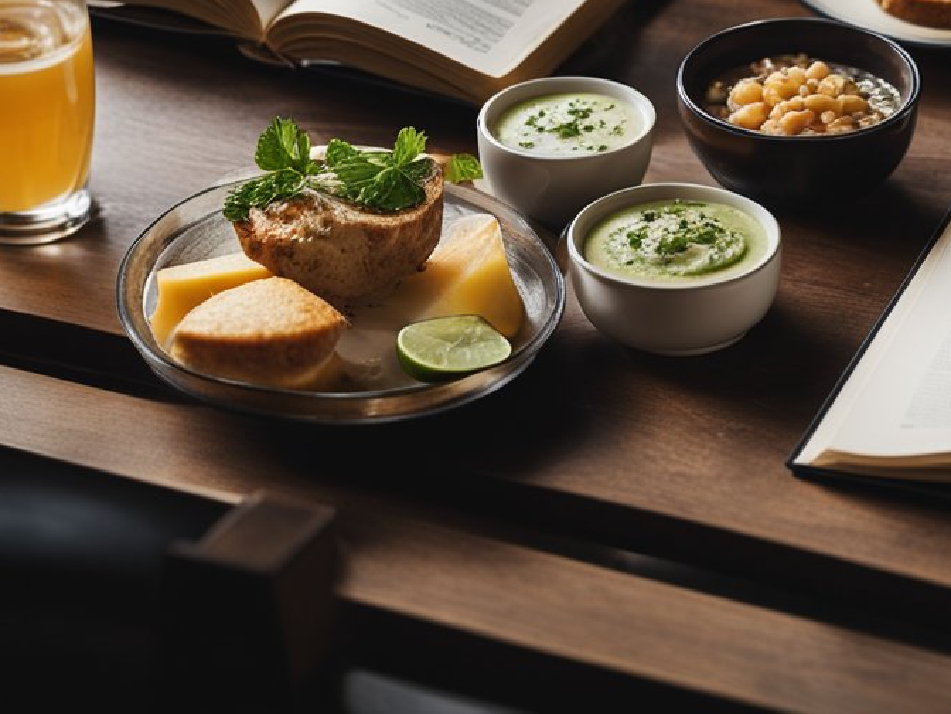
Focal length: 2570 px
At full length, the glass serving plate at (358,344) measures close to 8 inches.
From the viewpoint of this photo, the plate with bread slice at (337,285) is 45 inches away.
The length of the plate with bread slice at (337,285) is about 8 inches.
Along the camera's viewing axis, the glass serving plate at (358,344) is 45 inches out.
